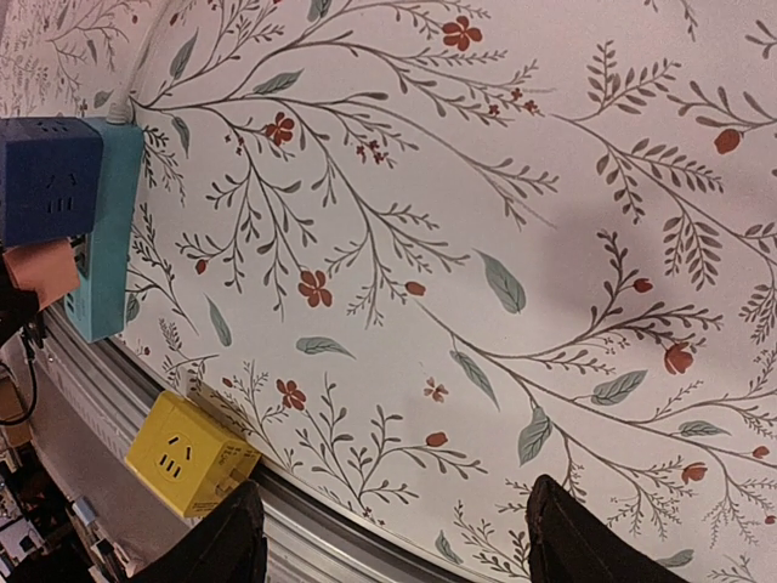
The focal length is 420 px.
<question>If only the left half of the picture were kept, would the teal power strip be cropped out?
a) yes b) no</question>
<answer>b</answer>
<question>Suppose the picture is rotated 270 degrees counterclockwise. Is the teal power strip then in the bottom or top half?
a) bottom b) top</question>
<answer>b</answer>
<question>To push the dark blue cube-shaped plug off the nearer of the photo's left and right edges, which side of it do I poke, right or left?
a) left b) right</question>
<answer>b</answer>
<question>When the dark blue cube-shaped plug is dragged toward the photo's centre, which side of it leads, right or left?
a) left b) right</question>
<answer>b</answer>
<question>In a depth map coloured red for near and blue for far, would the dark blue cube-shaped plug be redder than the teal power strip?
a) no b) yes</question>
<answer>b</answer>
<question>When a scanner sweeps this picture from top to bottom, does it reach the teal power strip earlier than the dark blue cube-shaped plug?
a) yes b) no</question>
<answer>b</answer>
